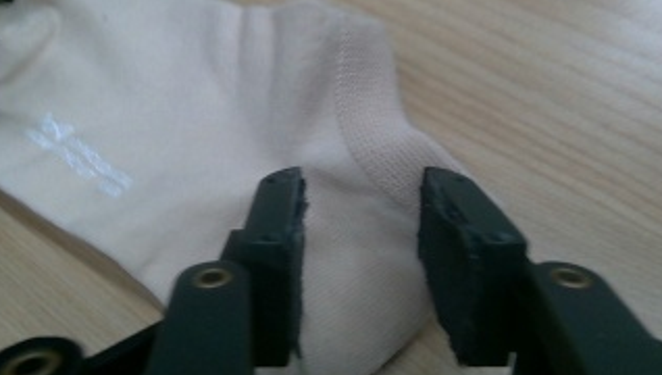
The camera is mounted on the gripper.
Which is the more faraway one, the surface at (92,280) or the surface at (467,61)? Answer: Of the surface at (92,280) and the surface at (467,61), the more remote from the camera is the surface at (467,61).
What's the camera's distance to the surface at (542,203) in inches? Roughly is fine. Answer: The surface at (542,203) is at a depth of 5 inches.
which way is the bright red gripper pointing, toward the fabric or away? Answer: toward it, but the gripper's black
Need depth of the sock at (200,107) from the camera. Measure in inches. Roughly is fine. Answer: The z-distance from the camera to the sock at (200,107) is 5 inches.
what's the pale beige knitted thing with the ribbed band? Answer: It looks like a sock.
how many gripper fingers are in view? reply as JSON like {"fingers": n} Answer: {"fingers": 2}
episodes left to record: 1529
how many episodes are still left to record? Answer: 1529 episodes
